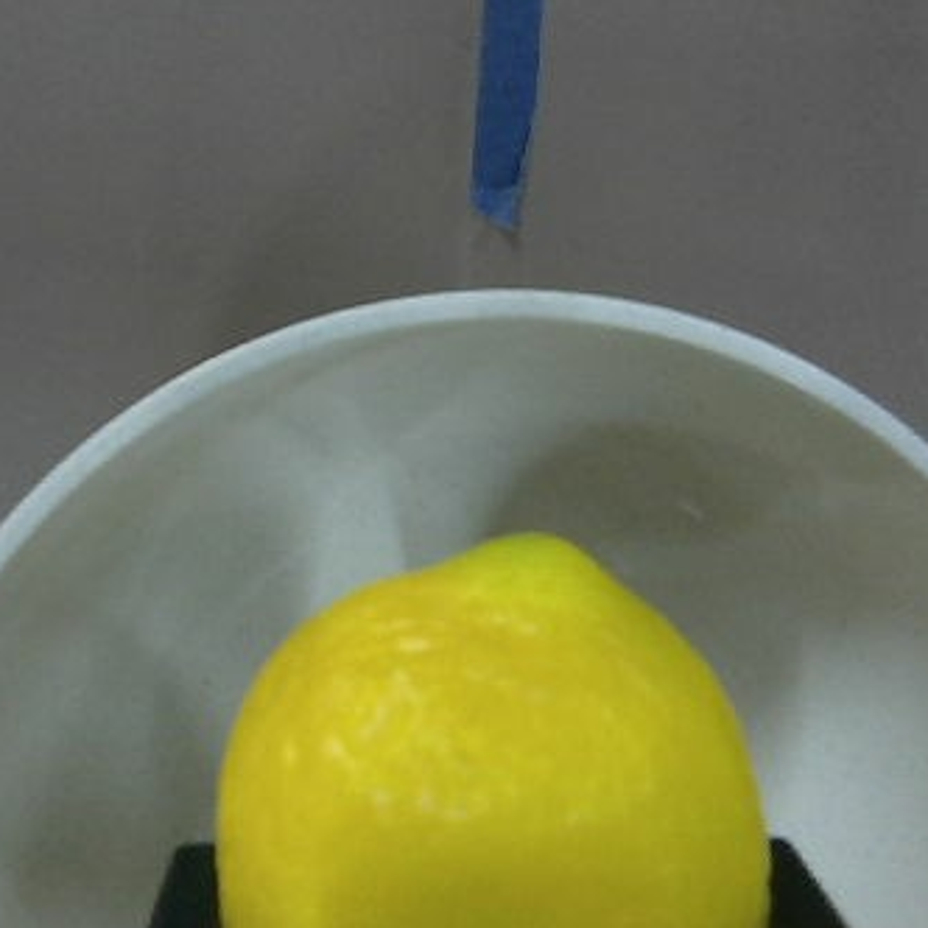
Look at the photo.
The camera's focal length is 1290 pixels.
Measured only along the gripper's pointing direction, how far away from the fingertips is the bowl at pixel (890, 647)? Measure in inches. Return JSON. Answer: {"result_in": 1.0}
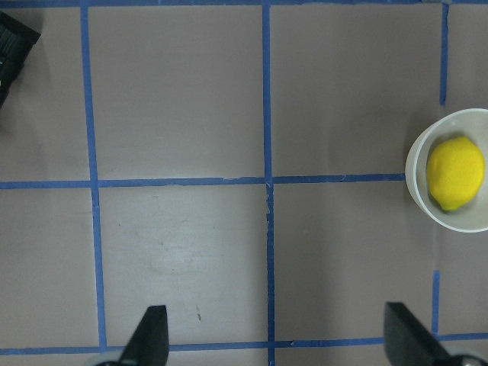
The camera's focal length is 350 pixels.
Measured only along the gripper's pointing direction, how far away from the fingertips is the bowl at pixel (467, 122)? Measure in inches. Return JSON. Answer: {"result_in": 12.0}
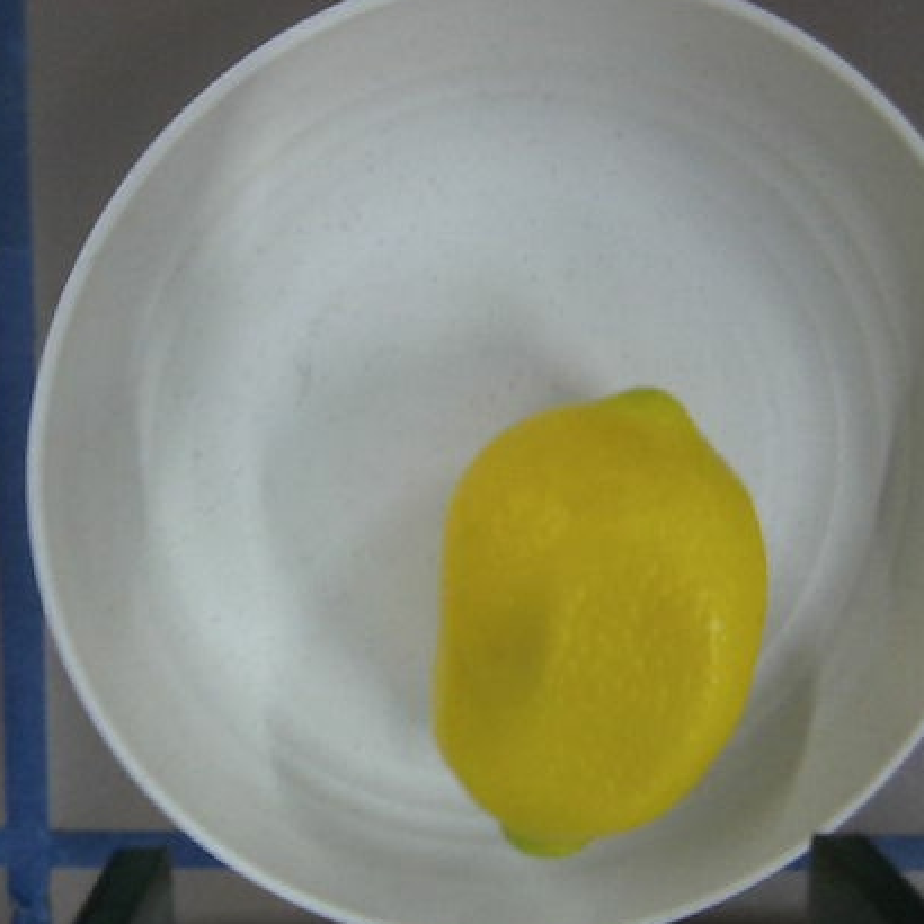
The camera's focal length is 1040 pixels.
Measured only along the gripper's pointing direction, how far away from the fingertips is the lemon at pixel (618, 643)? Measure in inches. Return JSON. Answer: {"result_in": 1.8}
